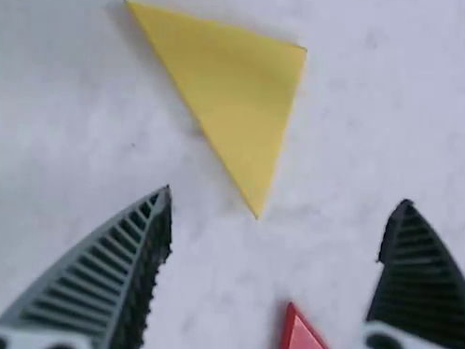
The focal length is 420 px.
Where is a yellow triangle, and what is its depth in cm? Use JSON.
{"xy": [224, 95], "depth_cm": 16.2}
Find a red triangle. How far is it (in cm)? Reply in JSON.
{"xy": [300, 332], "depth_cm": 17.4}
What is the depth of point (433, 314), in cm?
8.1
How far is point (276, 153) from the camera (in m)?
0.17
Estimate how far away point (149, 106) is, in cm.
16.1
